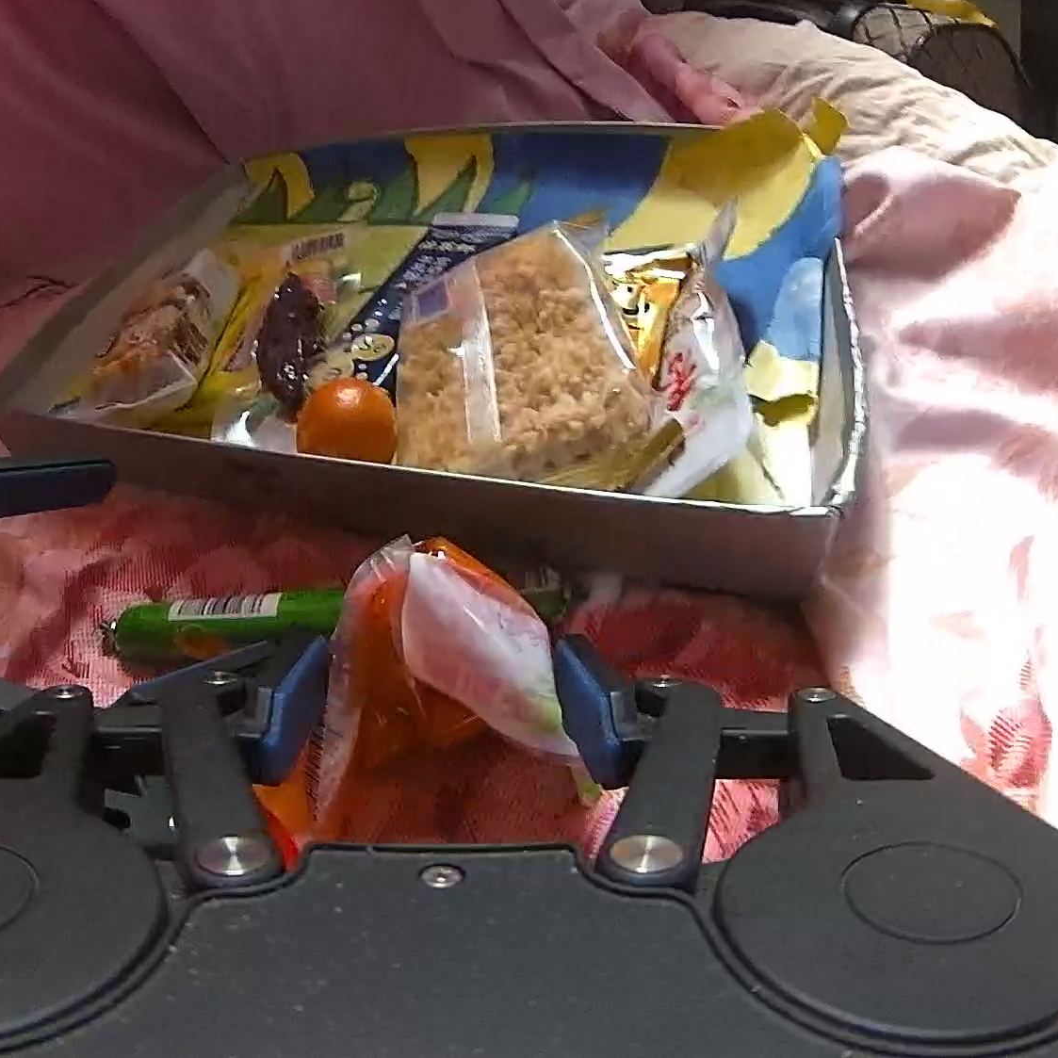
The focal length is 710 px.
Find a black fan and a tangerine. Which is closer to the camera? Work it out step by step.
Black fan: at (905, 23), depth ≈ 33.1 cm
Tangerine: at (347, 423), depth ≈ 20.2 cm
Depths: 20.2 < 33.1
Closer: tangerine
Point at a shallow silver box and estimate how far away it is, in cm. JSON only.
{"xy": [529, 512], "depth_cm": 17.5}
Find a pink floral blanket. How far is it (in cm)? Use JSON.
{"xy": [1000, 418], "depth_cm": 18.3}
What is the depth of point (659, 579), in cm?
17.9
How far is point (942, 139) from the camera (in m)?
0.244
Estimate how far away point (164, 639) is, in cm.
19.7
